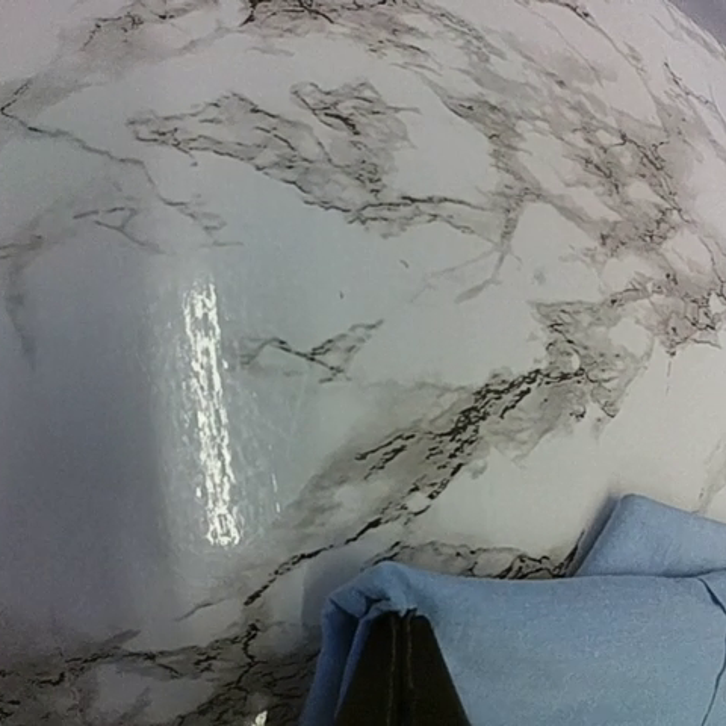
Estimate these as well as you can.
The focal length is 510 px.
> Depth estimate for the cloth at (616, 636), please.
Looks like 13.7 centimeters.
> Is the cloth at (616, 636) on the left or right of the gripper as seen in the photo?
Going by the photo, right.
> Seen from my wrist camera, is the cloth at (616, 636) above or below my line, and how far?
4.6 centimeters down relative to the gripper axis.
